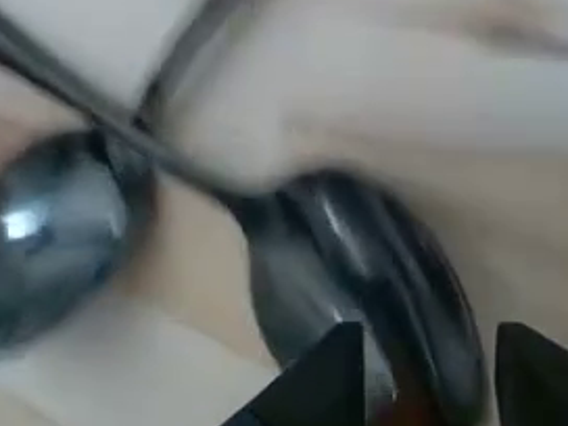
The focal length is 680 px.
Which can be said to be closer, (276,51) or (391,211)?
(391,211)

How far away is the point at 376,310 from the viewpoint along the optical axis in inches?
4.44

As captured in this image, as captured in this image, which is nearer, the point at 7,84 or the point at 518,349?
the point at 518,349

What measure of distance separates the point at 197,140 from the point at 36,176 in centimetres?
3.8

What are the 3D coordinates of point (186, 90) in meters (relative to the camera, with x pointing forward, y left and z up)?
(0.152, 0.021, 0.027)

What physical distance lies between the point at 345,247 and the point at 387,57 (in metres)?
0.037

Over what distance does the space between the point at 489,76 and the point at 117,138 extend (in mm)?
86

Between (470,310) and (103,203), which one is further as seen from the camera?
(103,203)

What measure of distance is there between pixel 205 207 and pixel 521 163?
0.070 meters

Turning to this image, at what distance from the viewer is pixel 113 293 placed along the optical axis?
16.9 centimetres

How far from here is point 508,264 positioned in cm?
11.6

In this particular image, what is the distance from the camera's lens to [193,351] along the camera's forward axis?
0.157 metres

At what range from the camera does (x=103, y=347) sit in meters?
0.173

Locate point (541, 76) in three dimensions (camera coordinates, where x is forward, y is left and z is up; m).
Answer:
(0.111, -0.044, 0.023)

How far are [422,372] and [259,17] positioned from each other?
3.08 inches

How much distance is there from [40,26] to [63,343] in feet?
0.261

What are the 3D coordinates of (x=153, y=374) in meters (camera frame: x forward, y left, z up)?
(0.164, 0.030, -0.039)

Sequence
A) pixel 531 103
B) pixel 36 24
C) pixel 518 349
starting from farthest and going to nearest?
pixel 36 24, pixel 531 103, pixel 518 349

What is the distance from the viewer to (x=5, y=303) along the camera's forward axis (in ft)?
0.510

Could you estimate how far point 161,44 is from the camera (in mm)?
155

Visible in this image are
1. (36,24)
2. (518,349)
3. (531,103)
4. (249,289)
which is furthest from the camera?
(36,24)

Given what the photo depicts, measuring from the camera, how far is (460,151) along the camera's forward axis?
11.9 centimetres

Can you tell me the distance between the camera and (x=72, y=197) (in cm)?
15.5
